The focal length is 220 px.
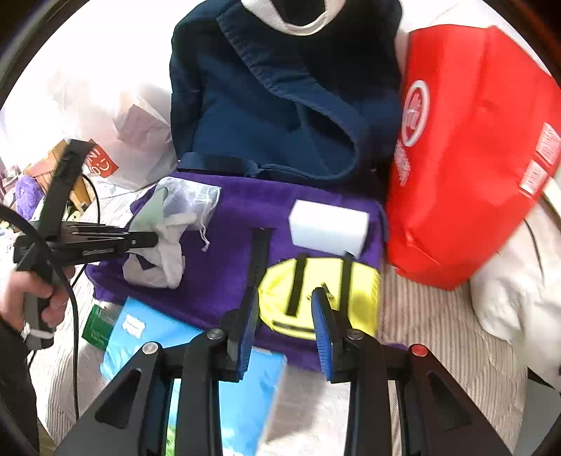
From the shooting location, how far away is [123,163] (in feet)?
0.982

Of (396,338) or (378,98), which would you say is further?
(378,98)

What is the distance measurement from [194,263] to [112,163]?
0.266m

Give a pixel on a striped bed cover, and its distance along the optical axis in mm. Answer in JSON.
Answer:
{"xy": [438, 333], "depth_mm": 187}

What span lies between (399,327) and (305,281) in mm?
119

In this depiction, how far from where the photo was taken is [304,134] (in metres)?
0.284

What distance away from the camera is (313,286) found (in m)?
0.198

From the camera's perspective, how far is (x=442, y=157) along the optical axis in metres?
0.132

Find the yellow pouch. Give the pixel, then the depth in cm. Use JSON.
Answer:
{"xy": [322, 272], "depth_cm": 19.9}

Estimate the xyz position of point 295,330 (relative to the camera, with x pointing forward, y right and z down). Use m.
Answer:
(0.177, 0.010, 0.080)

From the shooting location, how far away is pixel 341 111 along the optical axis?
0.196m

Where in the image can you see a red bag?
[473, 158]

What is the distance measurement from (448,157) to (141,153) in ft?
1.468

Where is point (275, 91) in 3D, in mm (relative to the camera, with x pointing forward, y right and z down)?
(200, -10, -164)

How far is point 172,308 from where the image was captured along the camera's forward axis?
0.677 ft

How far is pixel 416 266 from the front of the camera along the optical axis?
0.204 metres

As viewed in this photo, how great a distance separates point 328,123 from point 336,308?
22.5 centimetres

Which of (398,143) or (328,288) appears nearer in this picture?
(328,288)

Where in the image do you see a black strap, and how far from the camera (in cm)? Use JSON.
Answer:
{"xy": [259, 255], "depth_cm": 25.5}

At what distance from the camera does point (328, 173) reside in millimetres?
275

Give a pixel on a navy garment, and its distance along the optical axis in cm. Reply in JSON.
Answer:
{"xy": [266, 116], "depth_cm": 30.1}

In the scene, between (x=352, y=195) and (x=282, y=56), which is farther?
(x=352, y=195)
